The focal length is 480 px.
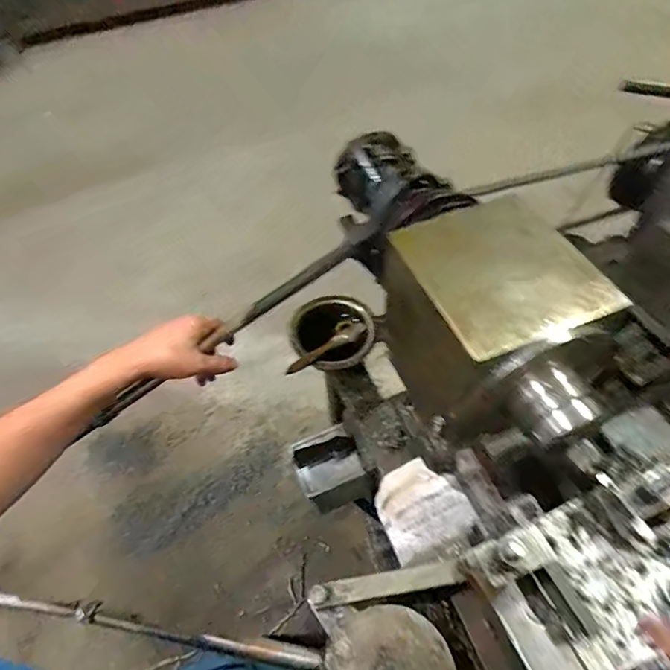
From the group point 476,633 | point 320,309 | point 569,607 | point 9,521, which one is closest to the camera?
point 569,607

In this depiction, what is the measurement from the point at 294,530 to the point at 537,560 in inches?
42.33

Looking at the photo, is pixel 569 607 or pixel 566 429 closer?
pixel 569 607

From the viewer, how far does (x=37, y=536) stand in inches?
51.42

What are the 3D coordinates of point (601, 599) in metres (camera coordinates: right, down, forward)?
(0.207, 0.206, 0.372)

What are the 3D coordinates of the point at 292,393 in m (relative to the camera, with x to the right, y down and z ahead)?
(-0.140, 0.195, 1.597)

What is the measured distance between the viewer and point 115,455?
4.751 feet

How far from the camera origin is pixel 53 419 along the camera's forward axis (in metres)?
0.450

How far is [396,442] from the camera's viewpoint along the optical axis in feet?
2.268

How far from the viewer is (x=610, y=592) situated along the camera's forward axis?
37.4cm

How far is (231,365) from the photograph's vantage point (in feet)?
1.792

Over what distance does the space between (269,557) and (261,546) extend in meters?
0.035

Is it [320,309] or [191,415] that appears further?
[191,415]

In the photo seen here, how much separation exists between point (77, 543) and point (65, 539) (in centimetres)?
3.8

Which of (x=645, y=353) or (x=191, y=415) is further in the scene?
(x=191, y=415)

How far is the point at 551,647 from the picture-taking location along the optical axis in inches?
14.06

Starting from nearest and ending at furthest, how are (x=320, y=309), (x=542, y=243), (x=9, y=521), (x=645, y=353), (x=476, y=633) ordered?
(x=476, y=633) → (x=542, y=243) → (x=645, y=353) → (x=320, y=309) → (x=9, y=521)

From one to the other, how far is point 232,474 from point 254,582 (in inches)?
12.13

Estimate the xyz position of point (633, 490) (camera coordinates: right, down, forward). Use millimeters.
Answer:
(239, 125, 384)

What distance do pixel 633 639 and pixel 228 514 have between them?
1.182 m

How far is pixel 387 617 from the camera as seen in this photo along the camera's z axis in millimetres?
396

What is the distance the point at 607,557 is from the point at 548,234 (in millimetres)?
294

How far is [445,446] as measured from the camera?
20.96 inches
